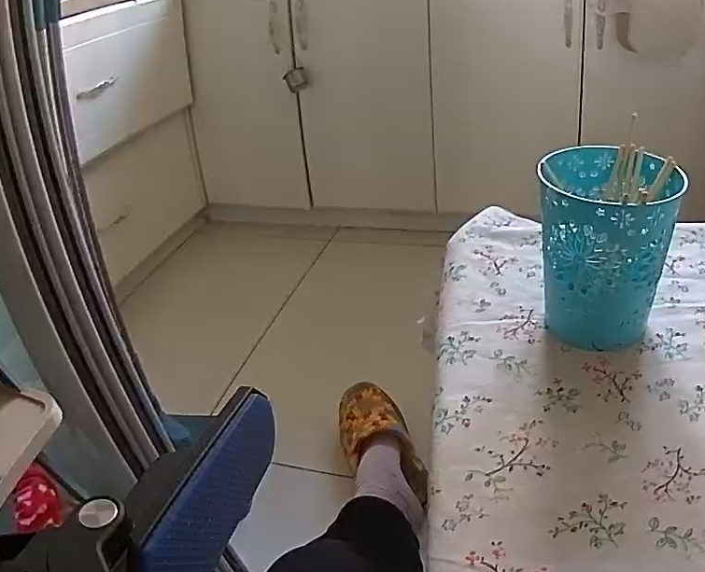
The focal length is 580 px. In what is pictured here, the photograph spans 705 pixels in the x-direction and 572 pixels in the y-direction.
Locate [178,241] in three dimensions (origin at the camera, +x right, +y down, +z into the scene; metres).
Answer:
(-0.534, -0.124, 1.694)

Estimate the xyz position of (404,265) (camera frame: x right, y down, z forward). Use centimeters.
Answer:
(13.5, -5.3, 147.9)

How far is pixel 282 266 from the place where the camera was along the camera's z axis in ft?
5.098

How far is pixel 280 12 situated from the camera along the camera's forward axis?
1.372 metres

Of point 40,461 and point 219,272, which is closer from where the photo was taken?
point 40,461

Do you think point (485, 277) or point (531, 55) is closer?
point (485, 277)

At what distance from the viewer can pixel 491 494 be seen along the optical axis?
1.246 feet

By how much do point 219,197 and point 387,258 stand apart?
1.968 ft

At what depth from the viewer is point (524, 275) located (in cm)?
60.6

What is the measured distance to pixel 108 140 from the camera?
4.246 ft

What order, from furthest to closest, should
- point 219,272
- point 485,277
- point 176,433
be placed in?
point 219,272
point 176,433
point 485,277

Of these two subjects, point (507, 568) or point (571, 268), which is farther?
point (571, 268)

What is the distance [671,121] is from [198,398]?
1251mm

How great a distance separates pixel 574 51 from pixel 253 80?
0.854 meters

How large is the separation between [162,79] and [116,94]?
200 mm

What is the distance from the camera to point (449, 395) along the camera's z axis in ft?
1.547

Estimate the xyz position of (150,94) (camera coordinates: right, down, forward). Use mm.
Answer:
(-557, -479, 1405)

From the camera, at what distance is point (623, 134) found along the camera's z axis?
1.247m

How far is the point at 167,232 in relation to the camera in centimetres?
163.1

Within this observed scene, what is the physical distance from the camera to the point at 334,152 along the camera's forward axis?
1.547 meters

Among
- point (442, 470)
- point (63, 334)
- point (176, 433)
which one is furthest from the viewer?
point (176, 433)

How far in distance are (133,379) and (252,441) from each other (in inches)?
20.46

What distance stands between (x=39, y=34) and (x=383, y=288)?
101.7cm
